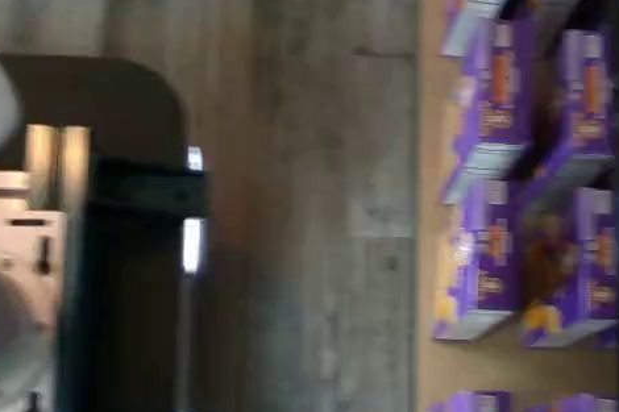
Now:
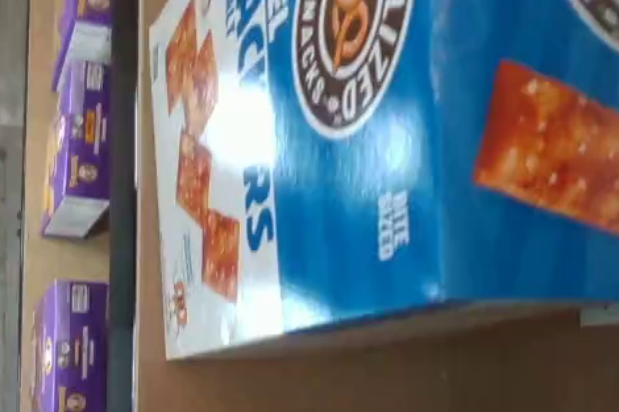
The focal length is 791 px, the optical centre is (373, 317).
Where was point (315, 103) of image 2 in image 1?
out of view
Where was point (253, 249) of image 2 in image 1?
out of view
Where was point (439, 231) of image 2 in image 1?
out of view
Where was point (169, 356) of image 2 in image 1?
out of view
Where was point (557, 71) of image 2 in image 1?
out of view
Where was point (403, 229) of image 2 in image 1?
out of view
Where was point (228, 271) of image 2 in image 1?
out of view
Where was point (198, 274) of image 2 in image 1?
out of view
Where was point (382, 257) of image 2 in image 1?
out of view
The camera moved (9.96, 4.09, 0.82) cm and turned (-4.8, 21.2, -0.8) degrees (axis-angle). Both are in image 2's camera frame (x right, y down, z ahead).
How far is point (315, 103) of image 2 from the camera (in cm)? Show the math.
Same point in image 1: out of view, so can't triangulate
Depth by eye ≈ 19.2 cm
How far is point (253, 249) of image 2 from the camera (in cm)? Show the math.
Same point in image 1: out of view, so can't triangulate
Depth by eye ≈ 22.8 cm
